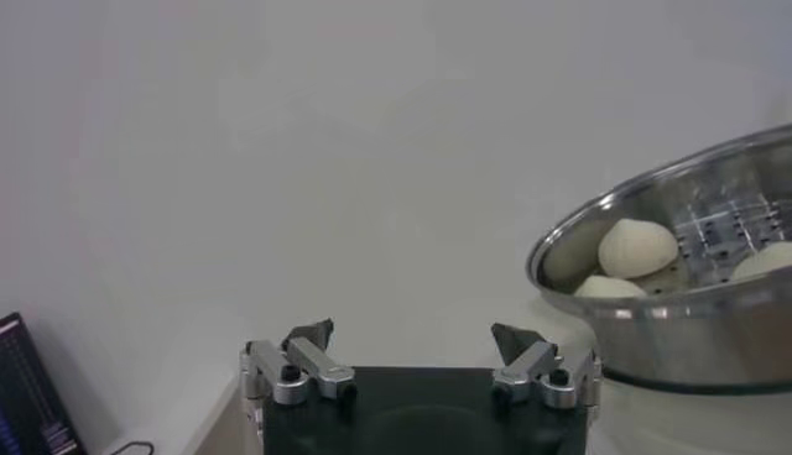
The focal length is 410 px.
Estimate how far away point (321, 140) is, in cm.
63.1
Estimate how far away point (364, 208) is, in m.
0.648
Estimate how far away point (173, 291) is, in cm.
64.8
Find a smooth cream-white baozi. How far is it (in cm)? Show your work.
Pixel: (639, 249)
Edges: (637, 220), (637, 276)
Size in the image = 276 − 220 = 56 px
True size ≈ 6.0 cm
Depth = focal length × true size ÷ size in the image = 410 × 6.0 ÷ 56 = 43.9 cm
